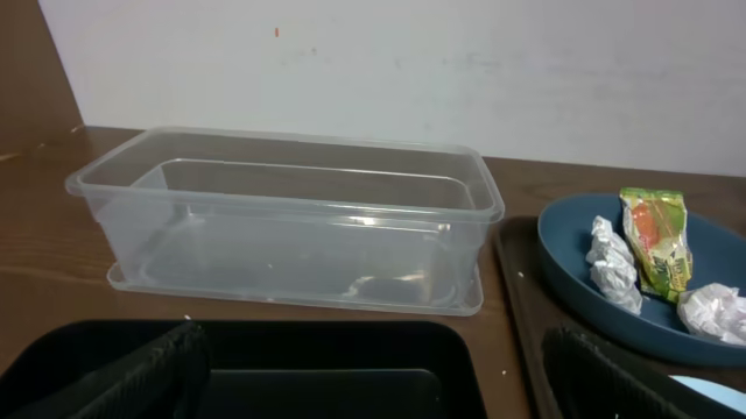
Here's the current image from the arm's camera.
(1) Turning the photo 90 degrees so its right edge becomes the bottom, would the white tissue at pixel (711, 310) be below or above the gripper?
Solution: below
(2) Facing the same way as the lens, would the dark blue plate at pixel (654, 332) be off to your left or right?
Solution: right
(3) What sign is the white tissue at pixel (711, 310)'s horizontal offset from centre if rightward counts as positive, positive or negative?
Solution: positive
